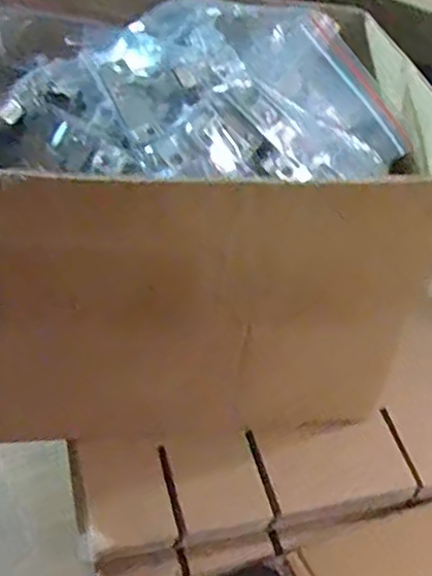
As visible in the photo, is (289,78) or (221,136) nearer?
(221,136)

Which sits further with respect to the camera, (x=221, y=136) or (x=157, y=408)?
(x=157, y=408)

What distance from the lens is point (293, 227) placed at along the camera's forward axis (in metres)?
0.427

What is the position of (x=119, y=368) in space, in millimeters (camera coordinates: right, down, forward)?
(-68, 57, 506)

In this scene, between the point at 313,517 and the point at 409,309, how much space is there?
17.2 centimetres

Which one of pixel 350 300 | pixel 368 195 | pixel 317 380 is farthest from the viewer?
pixel 317 380

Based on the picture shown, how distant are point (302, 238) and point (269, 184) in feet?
0.185

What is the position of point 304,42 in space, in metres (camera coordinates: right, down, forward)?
(0.065, -0.180, 0.513)

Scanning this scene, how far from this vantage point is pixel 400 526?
543mm

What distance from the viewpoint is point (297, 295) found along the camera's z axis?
47.8 centimetres

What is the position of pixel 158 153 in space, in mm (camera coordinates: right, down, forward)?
(-34, -81, 426)

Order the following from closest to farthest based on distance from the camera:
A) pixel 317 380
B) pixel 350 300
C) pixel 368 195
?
pixel 368 195 < pixel 350 300 < pixel 317 380

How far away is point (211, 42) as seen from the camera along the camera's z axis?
1.643ft

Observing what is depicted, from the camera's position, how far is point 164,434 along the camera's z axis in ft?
1.802

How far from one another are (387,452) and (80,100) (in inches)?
13.88

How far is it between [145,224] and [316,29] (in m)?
0.218

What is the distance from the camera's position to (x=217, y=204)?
39.8 centimetres

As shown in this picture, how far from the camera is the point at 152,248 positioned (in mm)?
425

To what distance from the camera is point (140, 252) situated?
42.7cm

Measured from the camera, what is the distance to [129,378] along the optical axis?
512 millimetres

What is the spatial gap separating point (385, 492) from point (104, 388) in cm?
22.8

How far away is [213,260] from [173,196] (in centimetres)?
6.6
